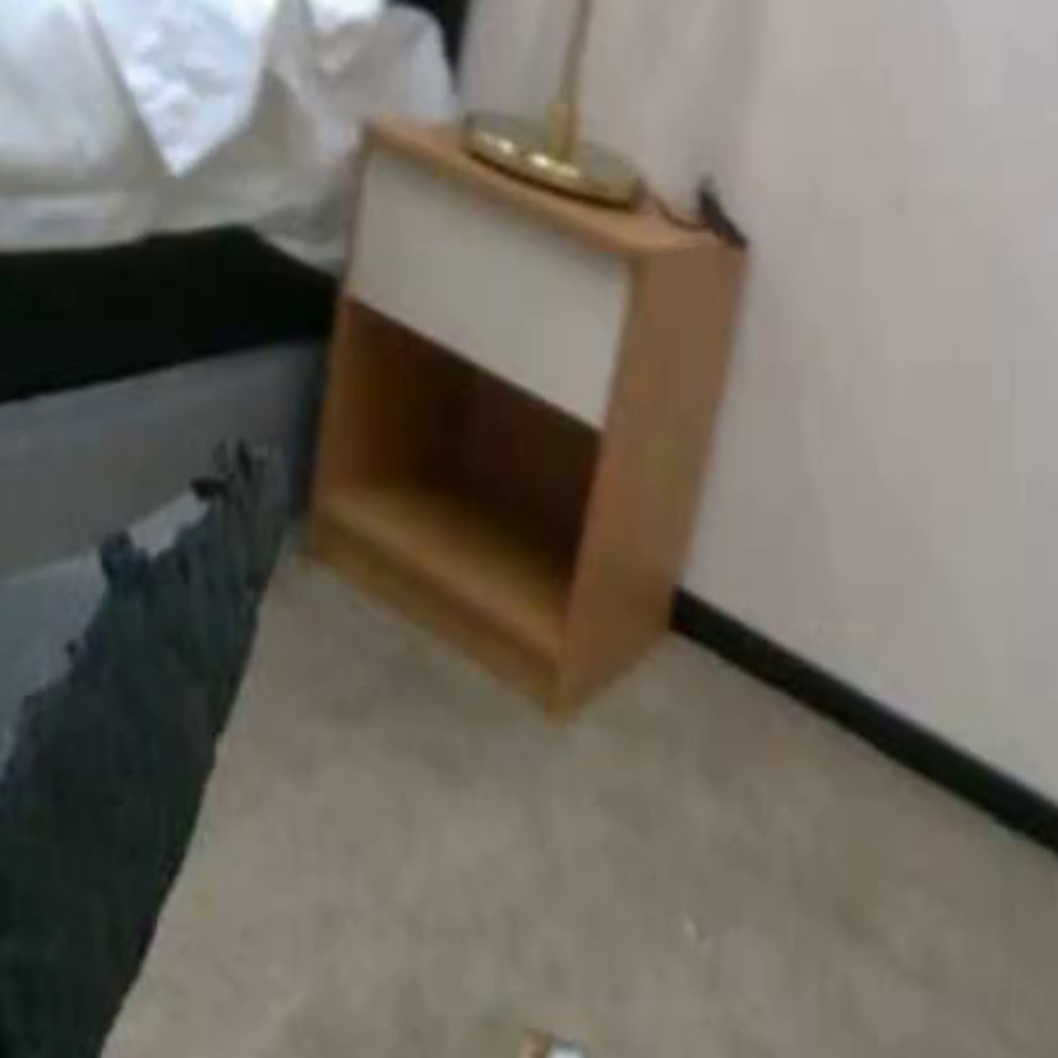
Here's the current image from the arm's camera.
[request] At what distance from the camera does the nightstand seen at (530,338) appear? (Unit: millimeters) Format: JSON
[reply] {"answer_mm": 1275}
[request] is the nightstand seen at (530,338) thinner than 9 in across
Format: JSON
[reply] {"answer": false}
